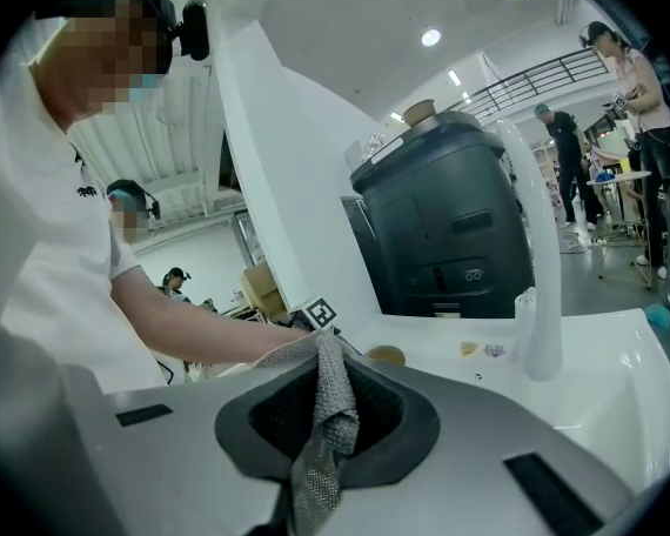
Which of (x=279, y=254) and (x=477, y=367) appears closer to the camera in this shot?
(x=477, y=367)

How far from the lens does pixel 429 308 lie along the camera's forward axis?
626mm

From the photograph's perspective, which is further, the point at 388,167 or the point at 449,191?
the point at 388,167

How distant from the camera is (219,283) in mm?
2820

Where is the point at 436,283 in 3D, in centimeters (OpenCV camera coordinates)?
(35.8, 5.5, 57.6)

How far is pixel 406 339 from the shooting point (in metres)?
0.440

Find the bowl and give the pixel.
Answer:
[384,355]

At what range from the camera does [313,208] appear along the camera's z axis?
523mm

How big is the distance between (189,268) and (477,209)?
12.194 ft

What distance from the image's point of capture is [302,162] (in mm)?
523

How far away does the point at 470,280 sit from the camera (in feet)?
1.579

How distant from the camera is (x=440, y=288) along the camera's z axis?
0.571m

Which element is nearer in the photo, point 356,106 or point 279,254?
point 279,254

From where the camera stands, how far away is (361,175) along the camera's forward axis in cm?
60.5

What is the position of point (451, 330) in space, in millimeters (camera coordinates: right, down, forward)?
(281, 151, 370)

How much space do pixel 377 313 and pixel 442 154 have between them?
559mm

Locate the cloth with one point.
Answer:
[327, 433]

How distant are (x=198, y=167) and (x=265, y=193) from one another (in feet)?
7.420

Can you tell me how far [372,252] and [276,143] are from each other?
74.5 cm
